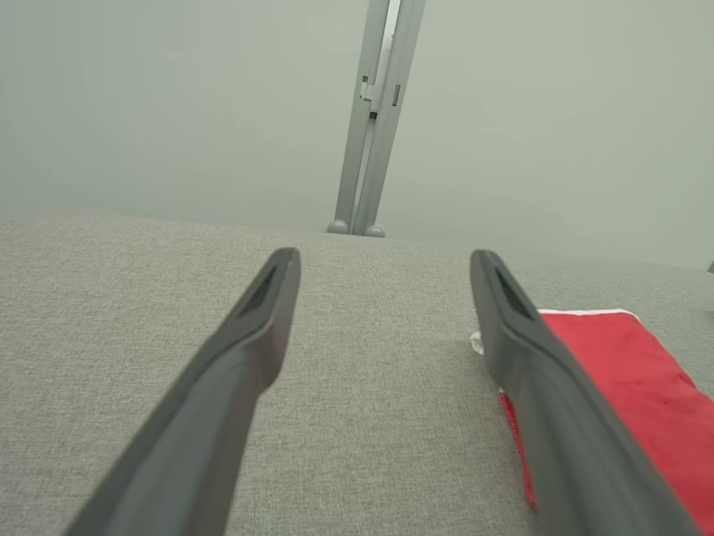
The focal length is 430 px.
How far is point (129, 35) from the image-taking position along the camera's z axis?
0.59 metres

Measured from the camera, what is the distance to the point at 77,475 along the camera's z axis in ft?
0.67

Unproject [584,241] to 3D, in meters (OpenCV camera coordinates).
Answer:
(0.508, -0.059, 0.922)

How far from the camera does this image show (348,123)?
711 mm

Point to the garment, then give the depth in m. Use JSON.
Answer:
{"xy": [650, 385], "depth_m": 0.258}

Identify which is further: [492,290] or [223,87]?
[223,87]

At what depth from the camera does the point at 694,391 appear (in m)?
0.26

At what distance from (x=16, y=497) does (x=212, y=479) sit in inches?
7.66

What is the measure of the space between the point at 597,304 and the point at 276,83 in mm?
551

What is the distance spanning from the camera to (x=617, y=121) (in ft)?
2.56

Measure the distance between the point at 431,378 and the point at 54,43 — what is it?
68.7cm

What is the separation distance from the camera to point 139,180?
0.70 meters

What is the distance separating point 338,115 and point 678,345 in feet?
1.86

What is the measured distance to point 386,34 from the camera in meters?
0.65

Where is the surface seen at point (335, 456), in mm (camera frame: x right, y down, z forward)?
(-11, 100, 232)

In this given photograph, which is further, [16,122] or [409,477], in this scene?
[16,122]

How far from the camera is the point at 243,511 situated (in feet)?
0.67

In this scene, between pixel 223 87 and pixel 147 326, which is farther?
pixel 223 87
